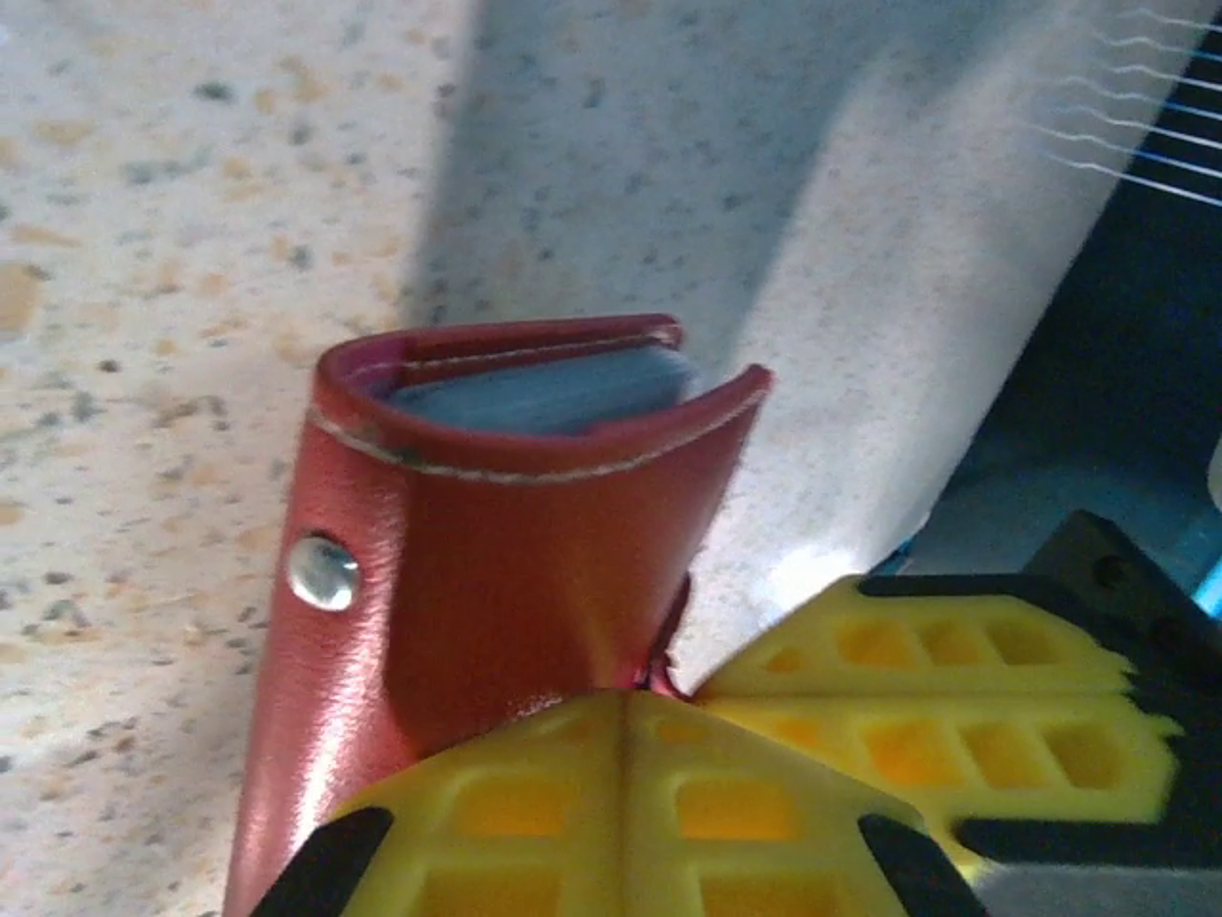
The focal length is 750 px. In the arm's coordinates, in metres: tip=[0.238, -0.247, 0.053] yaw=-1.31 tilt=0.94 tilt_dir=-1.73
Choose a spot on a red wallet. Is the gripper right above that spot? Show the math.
Red wallet: pixel (516, 562)
Going straight down, the gripper lands at: (403, 556)
Offset right in the image ≈ -0.004 m
Offset up in the image ≈ 0.031 m
Image right, in the arm's axes = (cos(yaw), sin(yaw)) = (cos(-1.31), sin(-1.31)) = (0.258, -0.966)
Image up, in the arm's axes = (-sin(yaw), cos(yaw)) = (0.966, 0.258)
Move = offset right · image right + offset up · image up = -0.004 · (0.258, -0.966) + 0.031 · (0.966, 0.258) = (0.029, 0.012) m
Goal = tip + move = (0.238, -0.247) + (0.029, 0.012) = (0.267, -0.235) m
Length of the move = √(0.029² + 0.012²) = 0.031 m
Lined up (within 0.02 m)? 0.031 ≥ 0.02, so no
